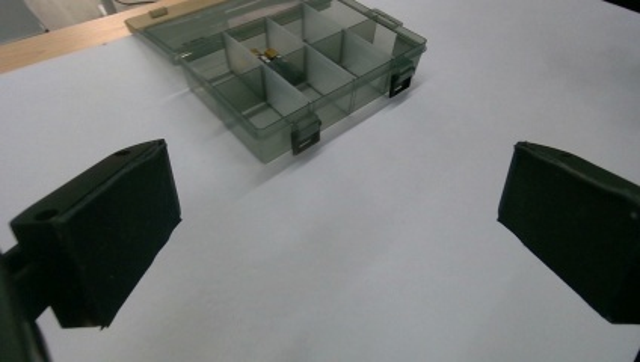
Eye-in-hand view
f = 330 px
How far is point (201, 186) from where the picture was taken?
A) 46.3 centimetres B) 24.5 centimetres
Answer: B
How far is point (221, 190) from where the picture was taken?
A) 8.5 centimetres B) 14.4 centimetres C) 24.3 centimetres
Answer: C
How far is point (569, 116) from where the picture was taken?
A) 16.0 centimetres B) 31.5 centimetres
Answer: B
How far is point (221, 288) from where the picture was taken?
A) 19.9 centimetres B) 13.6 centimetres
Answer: A
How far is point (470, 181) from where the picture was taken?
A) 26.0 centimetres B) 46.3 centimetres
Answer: A
